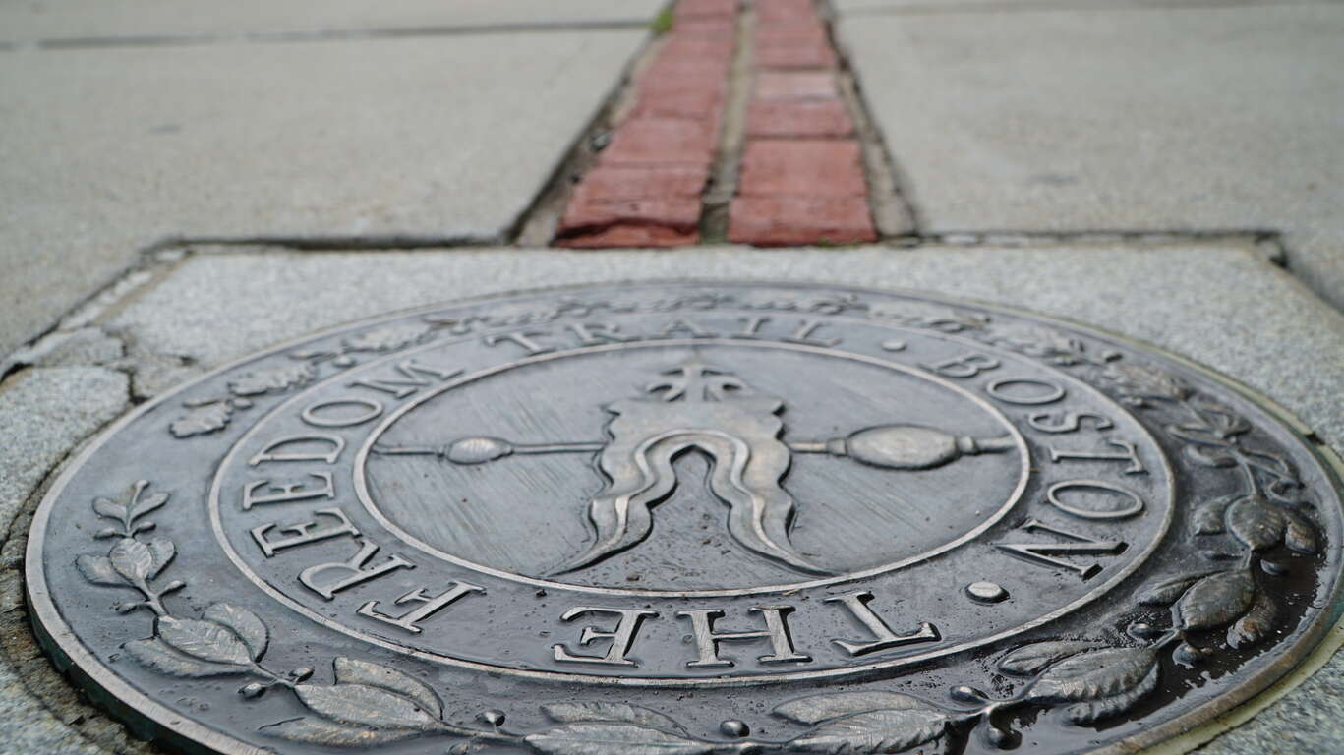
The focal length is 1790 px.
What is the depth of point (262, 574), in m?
0.705
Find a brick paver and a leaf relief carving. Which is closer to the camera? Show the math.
Brick paver: at (800, 220), depth: about 114.3 cm
Leaf relief carving: at (1094, 674), depth: about 63.3 cm
Compare the depths: 63.3 < 114.3
Closer to the camera: leaf relief carving
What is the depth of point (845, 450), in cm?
78.9
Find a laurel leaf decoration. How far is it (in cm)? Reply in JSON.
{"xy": [335, 732], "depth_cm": 62.2}
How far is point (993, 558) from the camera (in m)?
0.703
